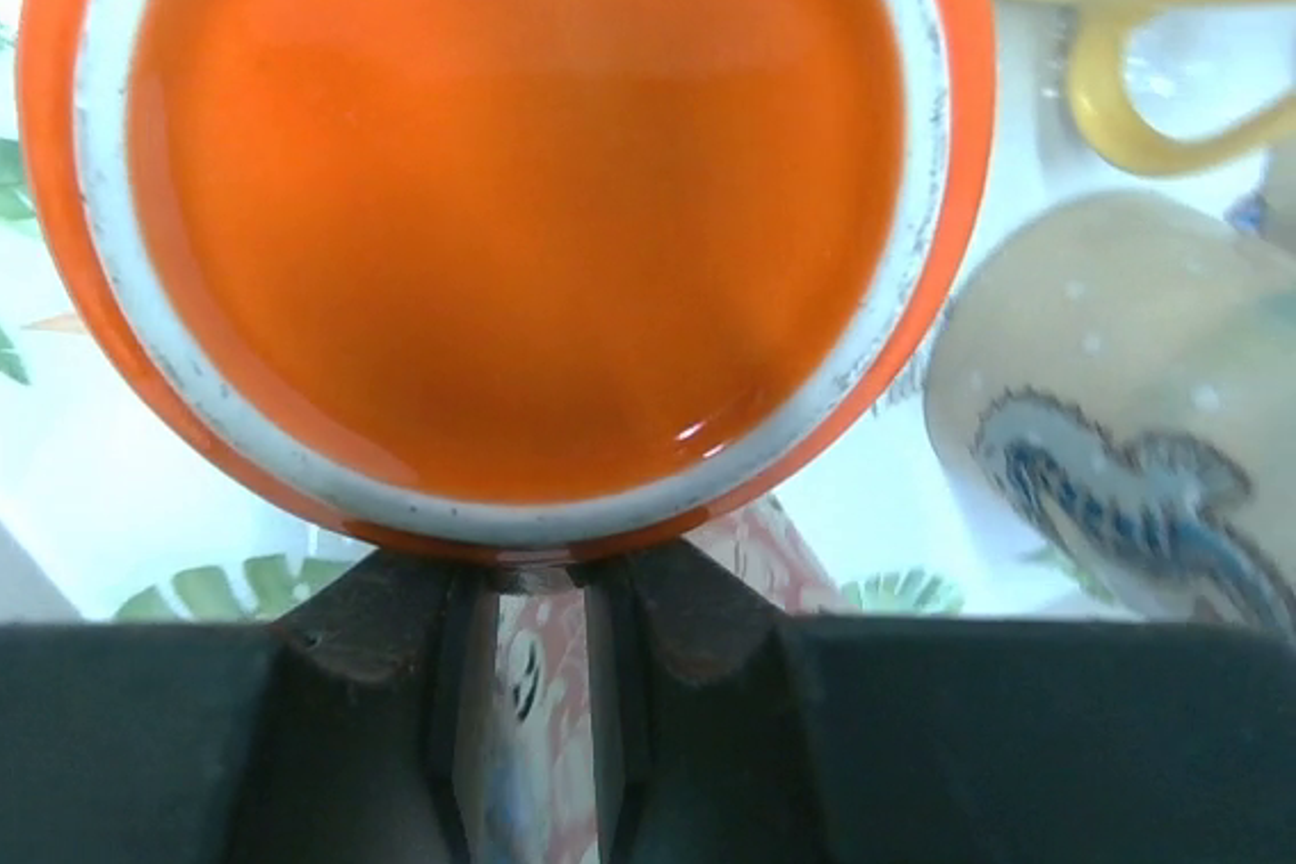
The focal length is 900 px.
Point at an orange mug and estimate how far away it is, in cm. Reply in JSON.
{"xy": [507, 174], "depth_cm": 7.5}
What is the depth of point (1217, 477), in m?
0.171
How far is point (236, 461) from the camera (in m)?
0.084
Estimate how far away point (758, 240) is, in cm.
8.0
